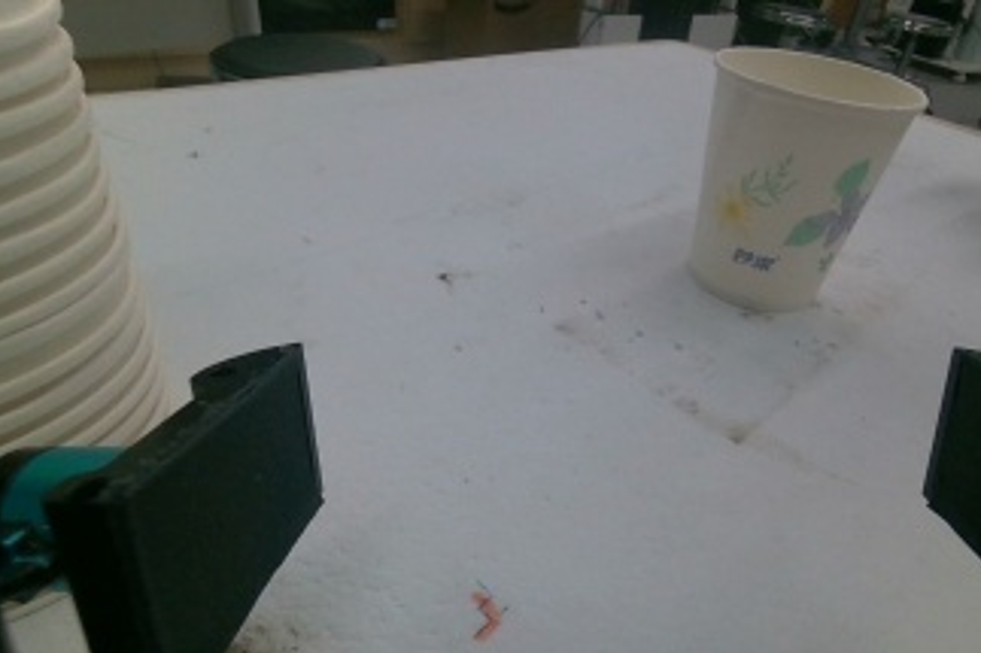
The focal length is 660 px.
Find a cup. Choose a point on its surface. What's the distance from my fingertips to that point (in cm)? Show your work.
Where the fingertips would meet: pixel (618, 408), depth ≈ 11.4 cm
Cup: pixel (809, 116), depth ≈ 20.6 cm
Forward = object depth - fingertip depth = 20.6 - 11.4 = 9.2 cm
Right of the fingertips ≈ 6.8 cm
Down from the fingertips ≈ -8.5 cm
Straight-line distance = √(forward² + right² + down²) = √(9.2² + 6.8² + (-8.5)²) = 14.3 cm
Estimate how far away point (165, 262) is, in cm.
22.9
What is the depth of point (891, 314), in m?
0.267
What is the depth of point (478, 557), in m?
0.149
